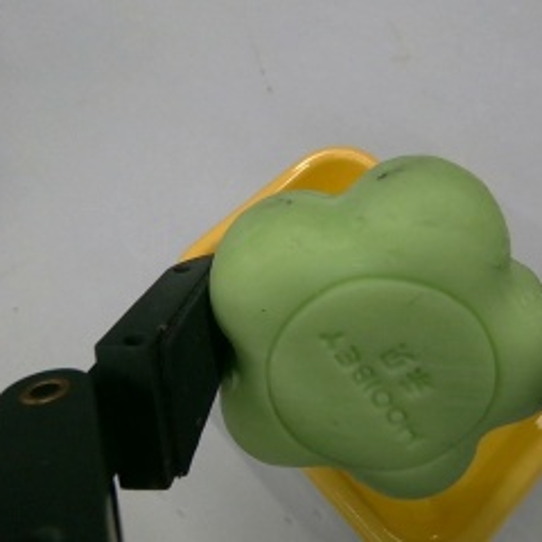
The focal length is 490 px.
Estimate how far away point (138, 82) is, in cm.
25.8
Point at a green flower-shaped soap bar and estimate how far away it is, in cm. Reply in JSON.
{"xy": [394, 330], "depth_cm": 7.2}
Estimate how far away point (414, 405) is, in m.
0.08
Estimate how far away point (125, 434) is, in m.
0.07
